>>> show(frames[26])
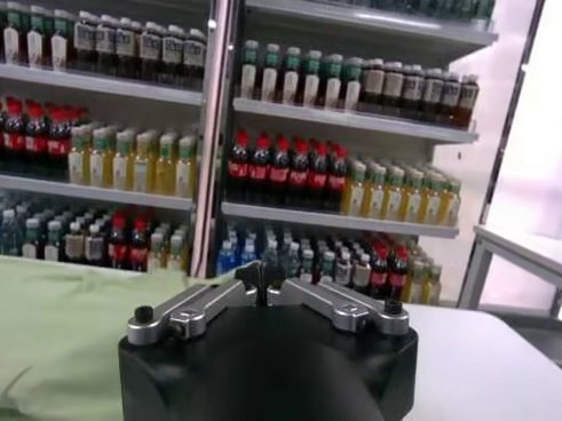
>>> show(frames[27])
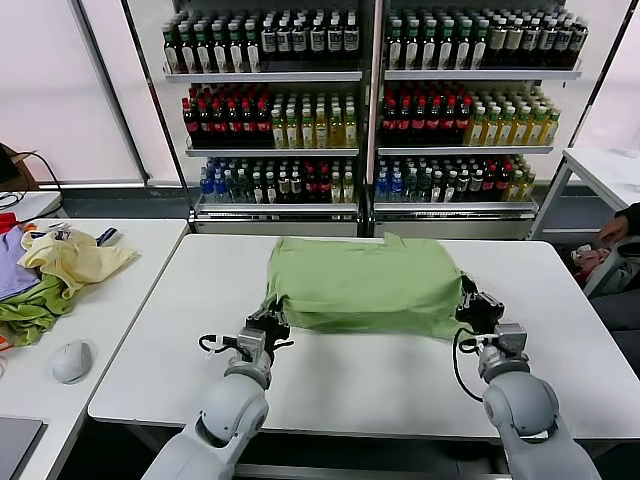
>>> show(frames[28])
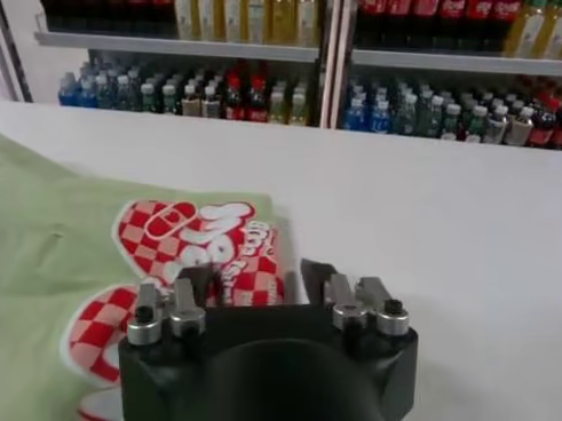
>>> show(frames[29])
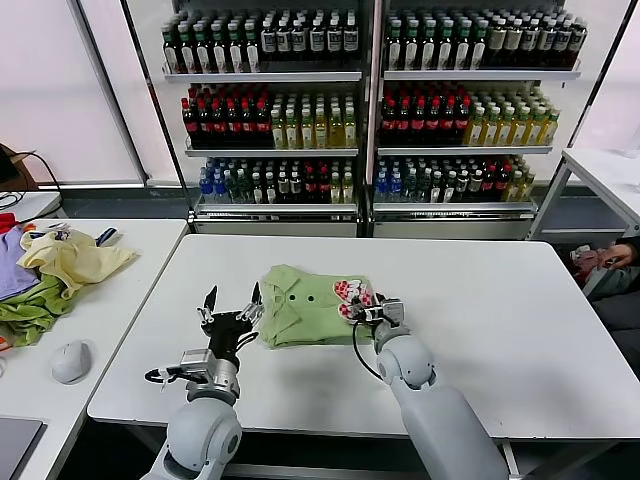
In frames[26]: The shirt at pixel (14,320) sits 0.37 m from the camera.
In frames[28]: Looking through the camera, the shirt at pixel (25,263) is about 0.22 m away.
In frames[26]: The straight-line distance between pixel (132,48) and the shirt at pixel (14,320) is 1.12 m.
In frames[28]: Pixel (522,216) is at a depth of 0.29 m.
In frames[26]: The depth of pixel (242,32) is 1.25 m.
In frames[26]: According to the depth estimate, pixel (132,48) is 1.25 m from the camera.
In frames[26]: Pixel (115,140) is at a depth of 1.34 m.
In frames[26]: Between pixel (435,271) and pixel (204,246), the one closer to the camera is pixel (204,246).
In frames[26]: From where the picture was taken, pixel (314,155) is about 1.37 m away.
